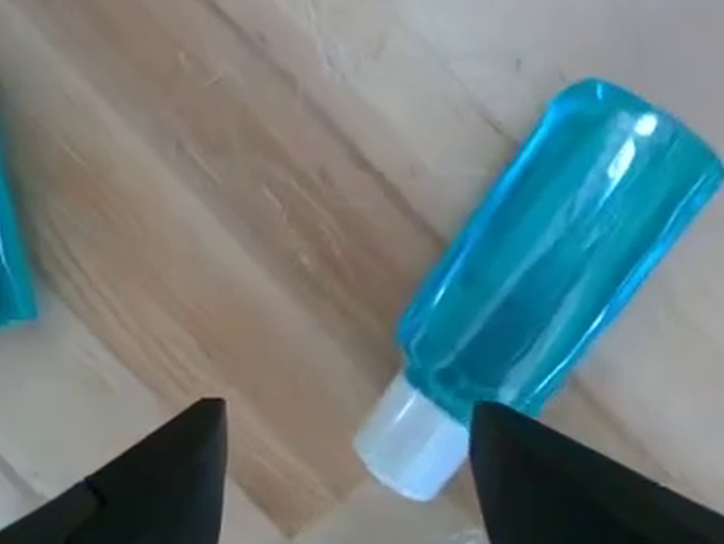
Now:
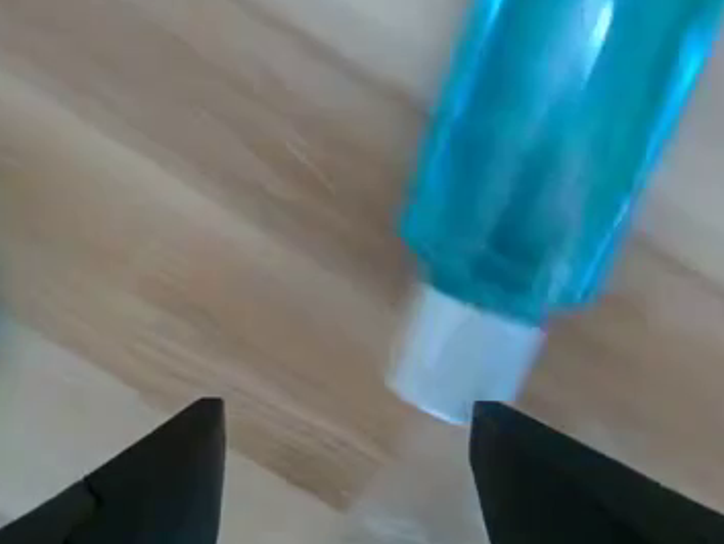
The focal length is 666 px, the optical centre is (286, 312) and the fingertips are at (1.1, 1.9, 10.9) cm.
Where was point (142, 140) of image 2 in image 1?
[207, 191]
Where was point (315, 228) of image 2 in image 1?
[327, 299]
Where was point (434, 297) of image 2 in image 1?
[402, 384]
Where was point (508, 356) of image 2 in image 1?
[451, 445]
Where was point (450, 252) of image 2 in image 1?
[426, 355]
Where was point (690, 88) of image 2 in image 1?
[642, 279]
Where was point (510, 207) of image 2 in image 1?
[480, 333]
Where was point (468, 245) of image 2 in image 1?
[441, 354]
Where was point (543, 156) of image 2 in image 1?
[518, 299]
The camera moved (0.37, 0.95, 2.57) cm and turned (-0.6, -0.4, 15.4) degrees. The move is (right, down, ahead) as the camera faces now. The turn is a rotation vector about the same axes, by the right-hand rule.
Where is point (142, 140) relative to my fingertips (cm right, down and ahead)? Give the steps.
Match in image 1: (207, 191)
Lens distortion: small
Corrected for the turn = (207, 191) rotated by (0.6, 0.4, -15.4) degrees = (181, 209)
Disparity in y = 209 - 140 = 69 px
Pixels from centre = 209 - 312 = -103 px
Depth = (focal length * move down - pixels from centre * move ahead) / disparity = (666 * 0.95 - (-103) * 2.57) / 69 = (632.7 - (-264.71)) / 69 = 897.41 / 69 = 13.0 cm
Right of the camera = (x - centre x) * depth / focal length = (142 - 286) * 13.0 / 666 = -2.8 cm
Down from the camera = (y - centre y) * depth / focal length = (140 - 312) * 13.0 / 666 = -3.4 cm
Offset = (right, down, depth) - fingertips = (-2.8, -3.4, 13.0) - (1.1, 1.9, 10.9) = (-3.9, -5.3, 2.1) cm
Between the fingers? no
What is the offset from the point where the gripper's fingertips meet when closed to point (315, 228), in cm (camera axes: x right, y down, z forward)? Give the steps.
Match in image 1: (327, 299)
Lens distortion: small
Corrected for the turn = (327, 299) rotated by (0.6, 0.4, -15.4) degrees = (326, 281)
Disparity in y = 281 - 228 = 53 px
Pixels from centre = 281 - 312 = -31 px
Depth = (focal length * move down - pixels from centre * move ahead) / disparity = (666 * 0.95 - (-31) * 2.57) / 53 = (632.7 - (-79.67)) / 53 = 712.37 / 53 = 13.4 cm
Right of the camera = (x - centre x) * depth / focal length = (315 - 286) * 13.4 / 666 = 0.6 cm
Down from the camera = (y - centre y) * depth / focal length = (228 - 312) * 13.4 / 666 = -1.7 cm
Offset = (right, down, depth) - fingertips = (0.6, -1.7, 13.4) - (1.1, 1.9, 10.9) = (-0.5, -3.6, 2.5) cm
Between the fingers? no
